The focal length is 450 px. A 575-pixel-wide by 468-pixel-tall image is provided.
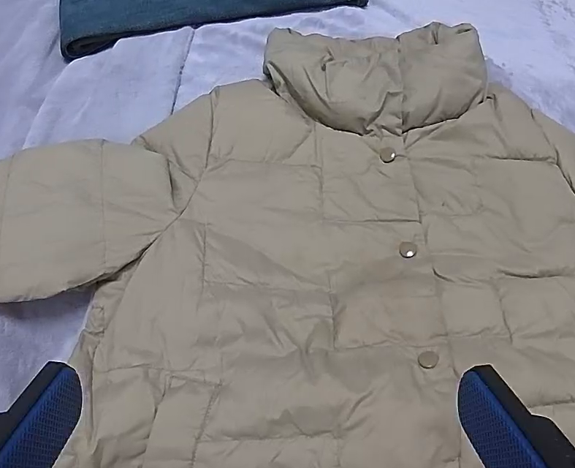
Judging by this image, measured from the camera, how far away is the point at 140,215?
1.225 feet

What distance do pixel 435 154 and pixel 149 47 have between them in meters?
0.367

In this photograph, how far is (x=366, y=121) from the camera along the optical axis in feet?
1.407

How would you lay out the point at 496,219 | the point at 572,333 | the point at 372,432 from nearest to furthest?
the point at 372,432 → the point at 572,333 → the point at 496,219

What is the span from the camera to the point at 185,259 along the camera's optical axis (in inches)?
14.14

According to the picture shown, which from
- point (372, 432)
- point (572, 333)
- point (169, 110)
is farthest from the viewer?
point (169, 110)

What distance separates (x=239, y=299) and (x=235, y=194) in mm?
102

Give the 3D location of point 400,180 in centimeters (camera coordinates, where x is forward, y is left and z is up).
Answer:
(41.2, -10.7, 5.0)

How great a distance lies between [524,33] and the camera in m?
0.574

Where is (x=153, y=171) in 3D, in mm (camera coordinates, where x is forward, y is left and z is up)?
(398, 122, 58)

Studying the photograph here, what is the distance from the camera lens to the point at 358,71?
43.1 centimetres

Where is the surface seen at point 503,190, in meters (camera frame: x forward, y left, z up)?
(0.401, -0.210, 0.042)

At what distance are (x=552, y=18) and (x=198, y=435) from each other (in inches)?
31.19

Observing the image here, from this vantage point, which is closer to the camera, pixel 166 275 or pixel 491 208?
pixel 166 275

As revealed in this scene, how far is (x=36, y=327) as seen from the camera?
343mm

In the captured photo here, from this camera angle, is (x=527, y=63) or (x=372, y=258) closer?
(x=372, y=258)

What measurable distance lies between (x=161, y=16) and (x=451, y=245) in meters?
0.456

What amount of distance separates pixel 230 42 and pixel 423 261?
357 millimetres

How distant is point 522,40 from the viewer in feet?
1.839

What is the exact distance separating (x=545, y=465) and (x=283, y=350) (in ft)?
0.855

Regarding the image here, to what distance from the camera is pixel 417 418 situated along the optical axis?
28.6 cm

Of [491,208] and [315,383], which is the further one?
[491,208]

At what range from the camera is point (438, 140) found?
430mm
